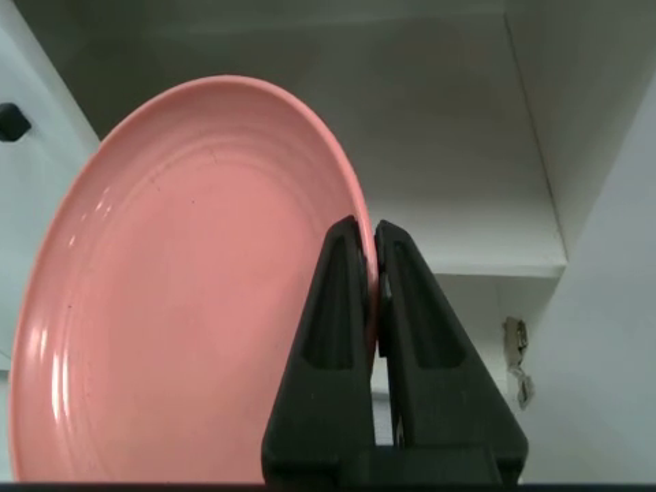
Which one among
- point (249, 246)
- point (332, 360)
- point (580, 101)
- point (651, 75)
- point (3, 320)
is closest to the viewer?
point (332, 360)

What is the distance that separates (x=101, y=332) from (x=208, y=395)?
6.0 centimetres

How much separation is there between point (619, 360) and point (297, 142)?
29.1 cm

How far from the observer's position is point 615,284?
0.304m

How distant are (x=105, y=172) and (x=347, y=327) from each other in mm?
143

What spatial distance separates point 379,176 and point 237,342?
36.4cm

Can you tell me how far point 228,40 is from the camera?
728mm

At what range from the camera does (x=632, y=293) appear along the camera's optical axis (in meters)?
0.284

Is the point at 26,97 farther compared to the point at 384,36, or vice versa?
the point at 384,36

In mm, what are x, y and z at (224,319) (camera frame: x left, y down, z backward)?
(37, 26, -159)

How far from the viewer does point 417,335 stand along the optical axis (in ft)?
0.283

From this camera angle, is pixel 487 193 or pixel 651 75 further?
pixel 487 193

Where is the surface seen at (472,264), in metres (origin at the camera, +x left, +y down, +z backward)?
(-0.133, 0.018, -0.406)

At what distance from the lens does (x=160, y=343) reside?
0.170 meters

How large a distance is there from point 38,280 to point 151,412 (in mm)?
74

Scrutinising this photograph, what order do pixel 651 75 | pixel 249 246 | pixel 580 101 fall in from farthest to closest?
pixel 580 101 → pixel 651 75 → pixel 249 246

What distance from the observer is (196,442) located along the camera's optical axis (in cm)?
15.3

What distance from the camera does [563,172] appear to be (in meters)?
0.396

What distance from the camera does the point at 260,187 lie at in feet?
0.516

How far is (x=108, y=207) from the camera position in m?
0.187

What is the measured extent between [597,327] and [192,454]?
0.314 metres

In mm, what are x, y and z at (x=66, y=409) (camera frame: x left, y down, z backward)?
(104, 65, -175)
